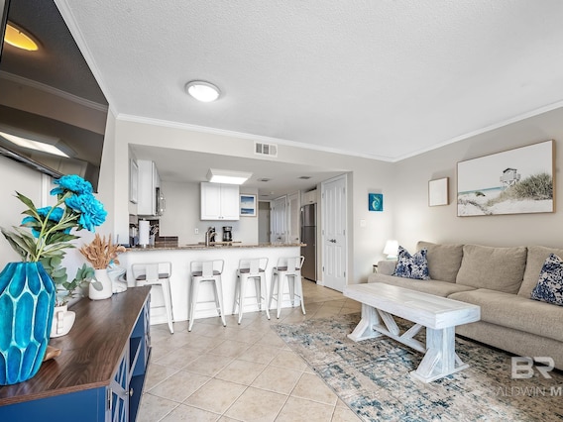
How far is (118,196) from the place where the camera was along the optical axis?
10.1 ft

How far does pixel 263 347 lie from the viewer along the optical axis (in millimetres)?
2741

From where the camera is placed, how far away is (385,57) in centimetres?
210

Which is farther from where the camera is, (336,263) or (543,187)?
(336,263)

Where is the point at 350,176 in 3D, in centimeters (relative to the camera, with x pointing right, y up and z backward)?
(119, 59, -471)

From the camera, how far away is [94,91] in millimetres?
1943

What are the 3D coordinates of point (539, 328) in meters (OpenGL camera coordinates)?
(2.06, -0.94, -2.12)

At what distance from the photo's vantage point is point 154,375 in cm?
224

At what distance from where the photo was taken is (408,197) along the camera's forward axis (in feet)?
15.4

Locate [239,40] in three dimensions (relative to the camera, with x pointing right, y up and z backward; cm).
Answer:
(-29, 119, -195)

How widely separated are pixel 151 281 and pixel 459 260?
12.4ft

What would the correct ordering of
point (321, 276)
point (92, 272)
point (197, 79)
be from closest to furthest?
point (92, 272), point (197, 79), point (321, 276)

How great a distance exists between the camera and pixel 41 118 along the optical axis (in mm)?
1269

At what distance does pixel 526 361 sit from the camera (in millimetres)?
2264

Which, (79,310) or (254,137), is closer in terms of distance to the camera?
(79,310)

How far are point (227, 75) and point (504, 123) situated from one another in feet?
10.8

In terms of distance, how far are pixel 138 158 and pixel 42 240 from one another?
3.08 m

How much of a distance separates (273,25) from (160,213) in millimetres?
3913

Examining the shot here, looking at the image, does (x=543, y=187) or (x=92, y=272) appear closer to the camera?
(x=92, y=272)

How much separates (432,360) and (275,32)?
2692 mm

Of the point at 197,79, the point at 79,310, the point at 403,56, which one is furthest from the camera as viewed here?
the point at 197,79

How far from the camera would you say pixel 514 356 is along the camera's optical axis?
2397 millimetres

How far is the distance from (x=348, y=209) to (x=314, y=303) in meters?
1.69
